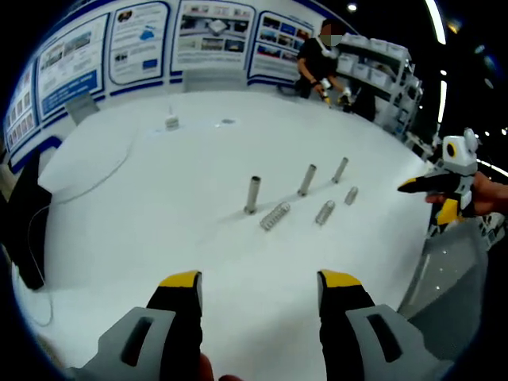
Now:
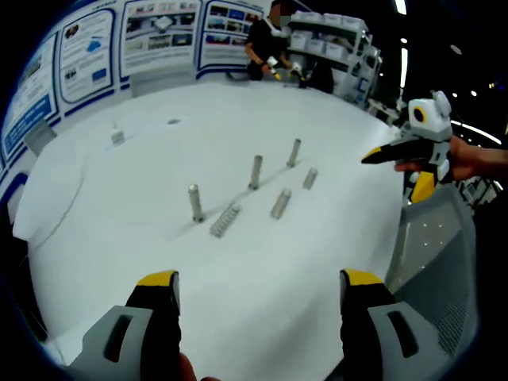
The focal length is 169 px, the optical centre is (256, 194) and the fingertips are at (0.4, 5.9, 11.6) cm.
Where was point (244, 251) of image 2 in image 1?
[288, 247]
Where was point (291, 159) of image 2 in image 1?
[337, 175]
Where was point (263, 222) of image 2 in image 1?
[308, 226]
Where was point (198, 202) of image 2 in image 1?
[255, 192]
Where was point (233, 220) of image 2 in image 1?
[281, 219]
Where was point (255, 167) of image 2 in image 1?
[308, 175]
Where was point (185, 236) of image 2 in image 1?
[233, 225]
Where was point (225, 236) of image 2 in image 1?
[273, 231]
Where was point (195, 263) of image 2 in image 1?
[241, 253]
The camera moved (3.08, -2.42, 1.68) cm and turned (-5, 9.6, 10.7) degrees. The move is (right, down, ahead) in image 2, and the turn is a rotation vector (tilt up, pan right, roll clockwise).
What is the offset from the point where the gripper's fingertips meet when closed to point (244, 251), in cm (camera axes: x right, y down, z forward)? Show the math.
In image 1: (288, 247)
Lens distortion: small
Without the rotation = (288, 247) rotated by (5, -9.6, -10.7) degrees = (267, 226)
Shift in y = 226 - 251 = -25 px
Pixels from centre = 226 - 194 = 32 px
Depth = (focal length * move down - pixels from centre * move ahead) / shift = (169 * (-2.42) - 32 * 1.68) / (-25) = (-408.98 - 53.76) / (-25) = -462.74 / (-25) = 18.5 cm
Right of the camera: about -1.5 cm
Down from the camera: about 6.5 cm
Offset = (right, down, depth) - fingertips = (-1.5, 6.5, 18.5) - (0.4, 5.9, 11.6) = (-1.9, 0.6, 6.9) cm
If I closed now, would that point be between the fingertips? no
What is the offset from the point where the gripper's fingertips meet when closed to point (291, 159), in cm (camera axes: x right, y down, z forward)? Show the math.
In image 1: (337, 175)
Lens distortion: small
Without the rotation = (337, 175) rotated by (5, -9.6, -10.7) degrees = (300, 150)
Shift in x = 300 - 291 = 9 px, too small to triangulate
Depth: about 31.6 cm
Right of the camera: about 6.7 cm
Down from the camera: about -6.8 cm
Offset = (right, down, depth) - fingertips = (6.7, -6.8, 31.6) - (0.4, 5.9, 11.6) = (6.3, -12.7, 20.0) cm
If I closed now, would that point be between the fingertips? no
